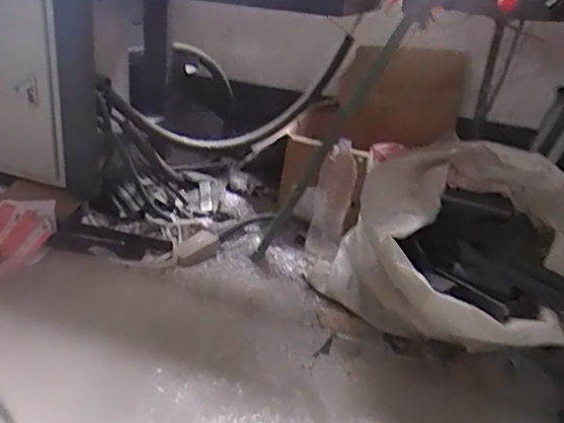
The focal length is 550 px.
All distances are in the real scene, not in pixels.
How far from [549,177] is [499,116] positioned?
88.7 cm

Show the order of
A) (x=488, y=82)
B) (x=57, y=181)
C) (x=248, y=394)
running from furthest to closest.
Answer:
(x=488, y=82) → (x=57, y=181) → (x=248, y=394)

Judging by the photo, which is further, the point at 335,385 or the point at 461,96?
the point at 461,96

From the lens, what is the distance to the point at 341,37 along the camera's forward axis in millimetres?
1603

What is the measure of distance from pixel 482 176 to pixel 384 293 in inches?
13.20

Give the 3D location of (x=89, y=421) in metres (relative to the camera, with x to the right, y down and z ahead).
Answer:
(-0.308, 0.335, 0.875)

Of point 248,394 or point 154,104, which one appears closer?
point 248,394

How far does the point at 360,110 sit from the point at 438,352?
1151 millimetres

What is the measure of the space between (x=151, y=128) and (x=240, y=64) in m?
0.452

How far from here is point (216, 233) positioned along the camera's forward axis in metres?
1.426

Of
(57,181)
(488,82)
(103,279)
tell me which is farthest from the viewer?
(488,82)

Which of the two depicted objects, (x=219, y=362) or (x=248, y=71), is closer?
(x=219, y=362)

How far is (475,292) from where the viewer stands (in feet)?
3.146

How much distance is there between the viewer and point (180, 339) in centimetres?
109.2

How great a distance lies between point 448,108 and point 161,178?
0.938 m

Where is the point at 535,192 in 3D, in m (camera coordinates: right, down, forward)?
(0.533, -0.040, 1.171)

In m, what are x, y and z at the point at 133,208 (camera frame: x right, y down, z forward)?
(-0.407, -0.010, 1.508)

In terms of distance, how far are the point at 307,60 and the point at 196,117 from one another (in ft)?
1.431

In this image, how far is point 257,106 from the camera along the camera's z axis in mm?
1805

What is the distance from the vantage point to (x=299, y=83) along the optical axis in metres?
1.729

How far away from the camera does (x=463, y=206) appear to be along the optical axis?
1205 mm

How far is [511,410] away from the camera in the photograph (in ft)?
3.233

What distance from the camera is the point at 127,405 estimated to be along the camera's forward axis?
0.912m
